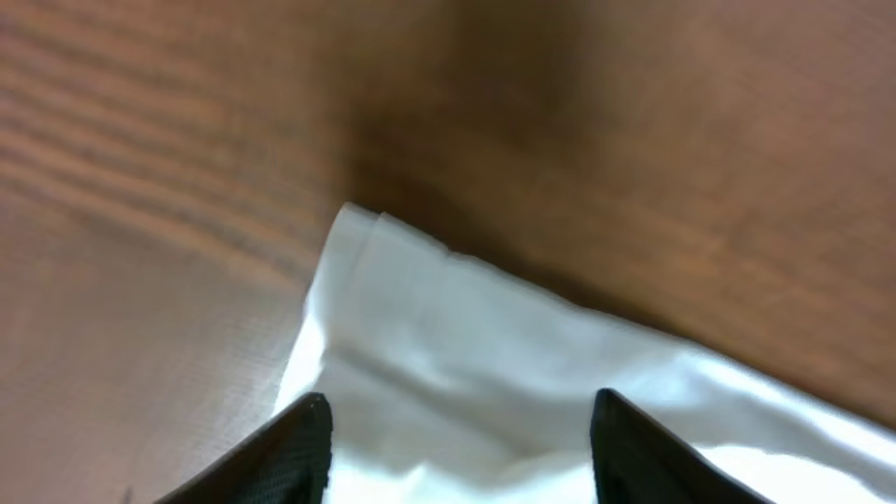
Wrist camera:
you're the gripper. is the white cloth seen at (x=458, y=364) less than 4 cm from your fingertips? No.
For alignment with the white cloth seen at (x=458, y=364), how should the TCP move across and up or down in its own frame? Right by 0.3 cm, down by 4.2 cm.
